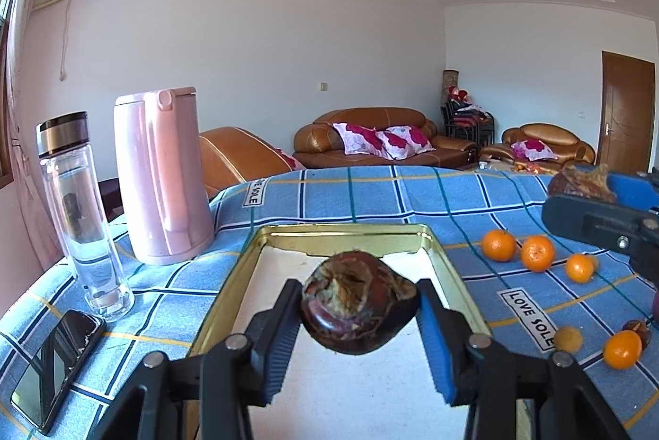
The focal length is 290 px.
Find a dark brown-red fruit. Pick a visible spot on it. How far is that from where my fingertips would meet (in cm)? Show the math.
Where the fingertips would meet: pixel (357, 288), depth ≈ 13.1 cm
Dark brown-red fruit: pixel (360, 301), depth ≈ 9.6 cm
Forward = object depth − fingertip depth = 9.6 − 13.1 = -3.5 cm
Right of the fingertips ≈ 0.1 cm
Down from the fingertips ≈ -0.4 cm
Straight-line distance = √(forward² + right² + down²) = √((-3.5)² + 0.1² + (-0.4)²) = 3.5 cm
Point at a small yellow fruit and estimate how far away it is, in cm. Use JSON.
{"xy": [569, 339], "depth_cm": 18.0}
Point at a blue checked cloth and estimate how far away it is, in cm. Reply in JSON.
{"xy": [367, 192], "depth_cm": 46.4}
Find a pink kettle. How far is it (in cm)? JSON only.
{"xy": [161, 178], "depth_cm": 25.4}
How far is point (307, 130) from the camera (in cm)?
266.3
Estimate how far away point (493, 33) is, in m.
3.50
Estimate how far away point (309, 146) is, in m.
2.60
